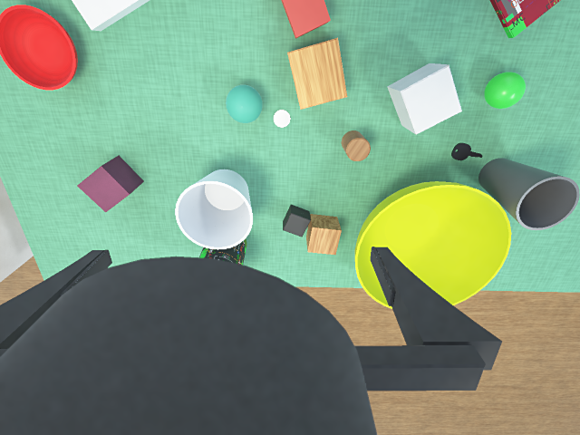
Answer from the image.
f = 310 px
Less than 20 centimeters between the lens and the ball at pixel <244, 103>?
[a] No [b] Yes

a

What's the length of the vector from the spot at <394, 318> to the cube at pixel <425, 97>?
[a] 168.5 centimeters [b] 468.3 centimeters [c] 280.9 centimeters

a

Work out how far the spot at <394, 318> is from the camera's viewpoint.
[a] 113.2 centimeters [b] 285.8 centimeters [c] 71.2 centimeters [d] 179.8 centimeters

d

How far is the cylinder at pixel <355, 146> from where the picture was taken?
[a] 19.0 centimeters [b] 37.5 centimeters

b

